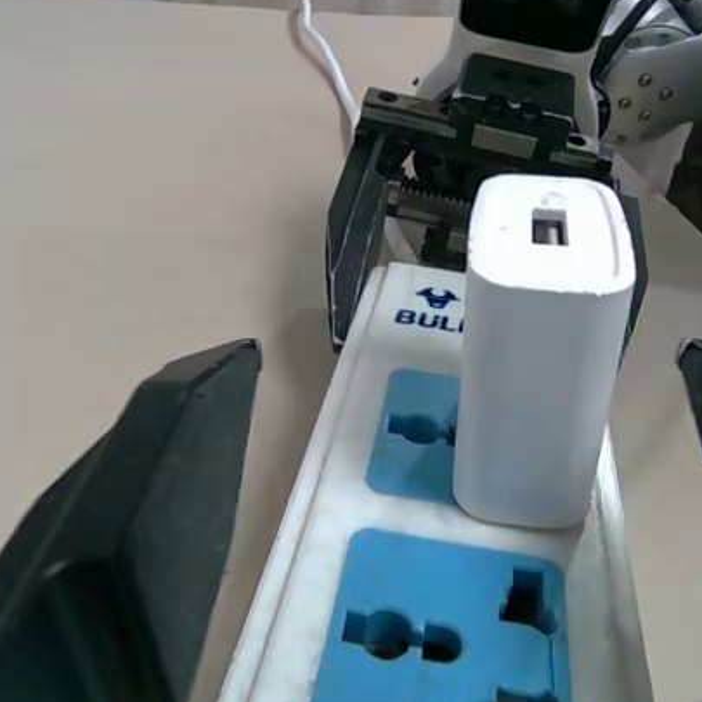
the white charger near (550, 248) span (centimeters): 5.6
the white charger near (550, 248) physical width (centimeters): 2.2
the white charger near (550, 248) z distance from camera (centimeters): 9.8
